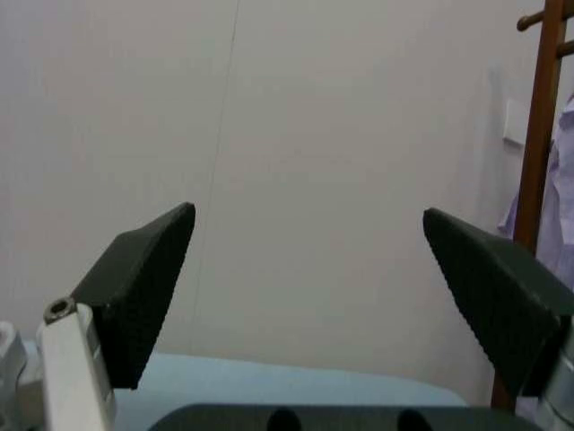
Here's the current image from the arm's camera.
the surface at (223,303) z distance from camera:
607 mm
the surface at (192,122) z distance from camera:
563 mm
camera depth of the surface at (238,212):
598 mm
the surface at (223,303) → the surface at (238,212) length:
147 mm
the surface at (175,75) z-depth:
559 mm
